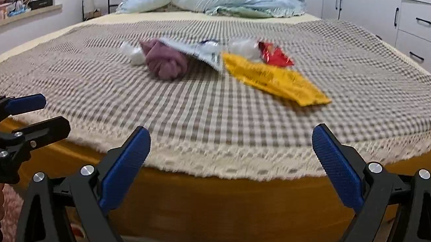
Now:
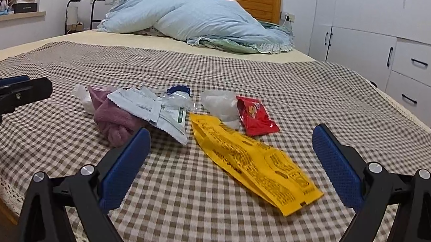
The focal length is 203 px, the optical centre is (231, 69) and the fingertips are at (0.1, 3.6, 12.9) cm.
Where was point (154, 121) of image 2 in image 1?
[196, 55]
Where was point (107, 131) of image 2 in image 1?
[158, 67]
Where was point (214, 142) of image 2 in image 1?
[243, 68]
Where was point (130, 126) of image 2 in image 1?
[178, 60]
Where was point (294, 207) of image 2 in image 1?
[308, 102]
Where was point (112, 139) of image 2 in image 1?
[163, 71]
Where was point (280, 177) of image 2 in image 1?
[297, 87]
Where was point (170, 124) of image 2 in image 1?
[209, 58]
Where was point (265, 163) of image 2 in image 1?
[284, 78]
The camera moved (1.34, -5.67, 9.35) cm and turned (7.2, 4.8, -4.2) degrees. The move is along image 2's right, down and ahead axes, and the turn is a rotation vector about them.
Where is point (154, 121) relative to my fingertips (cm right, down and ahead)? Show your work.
Match in image 1: (196, 55)
Lens distortion: too large to triangulate
Estimated depth ≈ 24.7 cm
Right of the camera ≈ -10.1 cm
Down from the camera ≈ 6.9 cm
From the fingertips = (right, down, depth) − fingertips = (-10.1, 6.9, 24.7) − (0.1, 3.6, 12.9) = (-10.2, 3.3, 11.8) cm
If I closed now, would that point be between the fingertips? no
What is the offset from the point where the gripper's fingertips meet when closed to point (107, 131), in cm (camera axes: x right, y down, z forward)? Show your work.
Match in image 1: (158, 67)
Lens distortion: too large to triangulate
Estimated depth ≈ 22.6 cm
Right of the camera ≈ -16.8 cm
Down from the camera ≈ 8.4 cm
From the fingertips = (right, down, depth) − fingertips = (-16.8, 8.4, 22.6) − (0.1, 3.6, 12.9) = (-16.9, 4.8, 9.7) cm
If I closed now, would that point be between the fingertips? no
